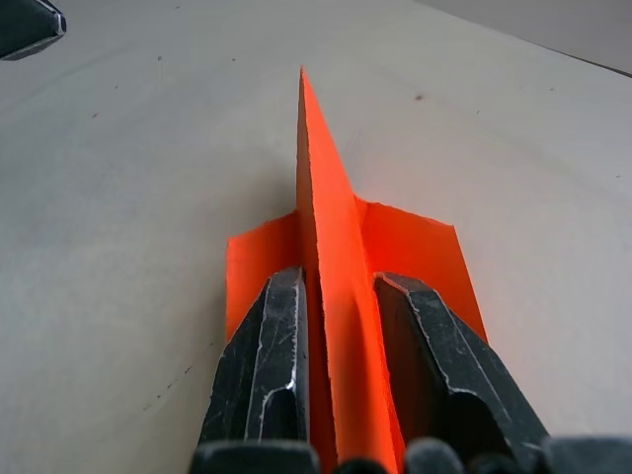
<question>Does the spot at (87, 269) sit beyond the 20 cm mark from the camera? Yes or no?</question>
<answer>no</answer>
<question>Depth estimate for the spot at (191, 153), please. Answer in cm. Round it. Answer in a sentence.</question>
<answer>The z-distance from the camera to the spot at (191, 153) is 19 cm.</answer>
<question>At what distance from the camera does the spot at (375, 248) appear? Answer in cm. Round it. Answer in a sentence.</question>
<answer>The spot at (375, 248) lies at roughly 14 cm from the camera.</answer>
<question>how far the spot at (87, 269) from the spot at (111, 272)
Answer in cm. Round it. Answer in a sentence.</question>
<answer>The direct distance between the spot at (87, 269) and the spot at (111, 272) works out to 1 cm.</answer>
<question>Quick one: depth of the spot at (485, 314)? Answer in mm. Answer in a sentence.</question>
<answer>Relative to the camera, the spot at (485, 314) sits at a depth of 127 mm.</answer>
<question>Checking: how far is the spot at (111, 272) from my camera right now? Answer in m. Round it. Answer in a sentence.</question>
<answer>The spot at (111, 272) appears at a camera distance of 0.15 m.</answer>
